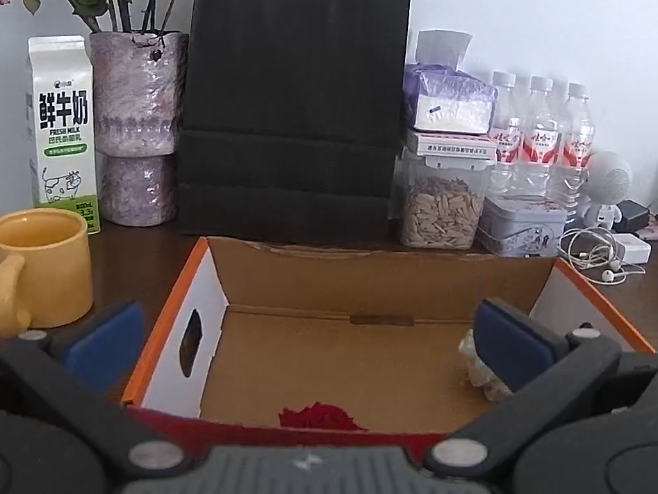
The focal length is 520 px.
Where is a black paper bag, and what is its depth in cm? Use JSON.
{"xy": [297, 101], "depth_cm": 60.1}
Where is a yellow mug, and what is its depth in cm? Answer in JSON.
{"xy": [39, 279], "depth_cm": 37.5}
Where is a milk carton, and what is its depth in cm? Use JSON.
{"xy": [62, 136], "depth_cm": 54.1}
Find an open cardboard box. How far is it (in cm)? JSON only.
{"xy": [383, 268], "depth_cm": 44.9}
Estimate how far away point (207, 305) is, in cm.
39.7
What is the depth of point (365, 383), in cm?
37.2
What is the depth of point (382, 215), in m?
0.628
